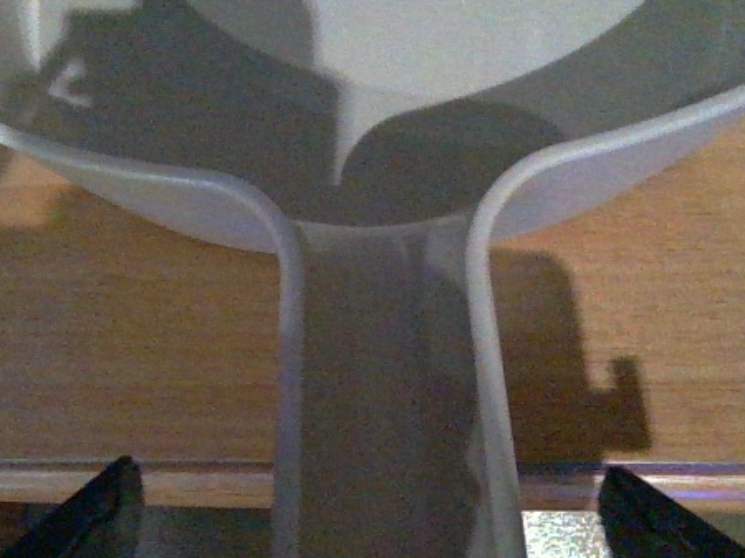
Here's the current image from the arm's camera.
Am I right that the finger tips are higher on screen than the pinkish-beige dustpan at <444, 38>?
no
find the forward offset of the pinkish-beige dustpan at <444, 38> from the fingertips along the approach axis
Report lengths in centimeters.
approx. 11.4 cm
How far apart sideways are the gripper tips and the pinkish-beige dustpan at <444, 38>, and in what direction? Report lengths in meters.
0.027 m to the right
